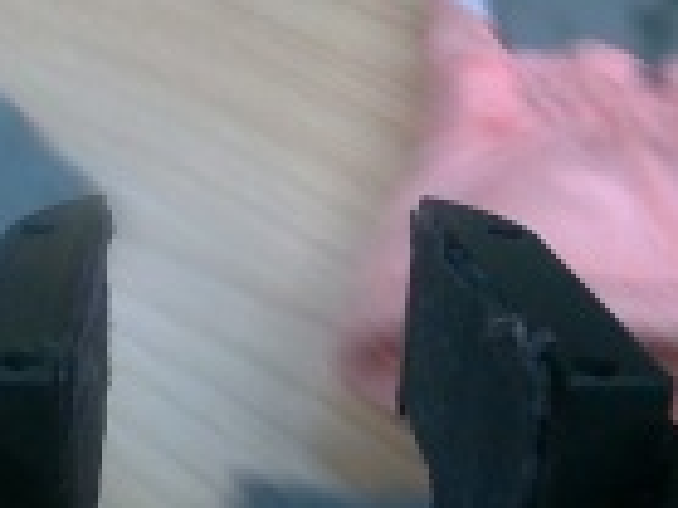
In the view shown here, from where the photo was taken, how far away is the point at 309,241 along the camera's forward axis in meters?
0.210

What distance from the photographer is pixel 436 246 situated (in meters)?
0.098

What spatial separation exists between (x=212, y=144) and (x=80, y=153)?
2.7 centimetres

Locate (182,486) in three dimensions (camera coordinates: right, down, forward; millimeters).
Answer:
(-27, 40, 181)

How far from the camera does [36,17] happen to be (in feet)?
0.759

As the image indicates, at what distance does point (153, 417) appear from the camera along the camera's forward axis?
187 mm

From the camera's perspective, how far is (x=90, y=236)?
0.096m

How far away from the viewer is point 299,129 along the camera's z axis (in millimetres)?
224

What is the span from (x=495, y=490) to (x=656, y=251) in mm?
84

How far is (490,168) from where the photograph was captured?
17.8 cm

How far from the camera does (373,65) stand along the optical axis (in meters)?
0.235

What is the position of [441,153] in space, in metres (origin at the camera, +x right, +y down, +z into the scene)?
(0.017, -0.017, 0.190)

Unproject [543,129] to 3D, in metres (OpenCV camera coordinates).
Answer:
(0.033, -0.020, 0.182)

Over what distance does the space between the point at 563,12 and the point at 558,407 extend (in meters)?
0.139

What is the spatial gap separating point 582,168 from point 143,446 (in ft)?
0.282

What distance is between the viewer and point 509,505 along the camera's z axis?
0.264 feet
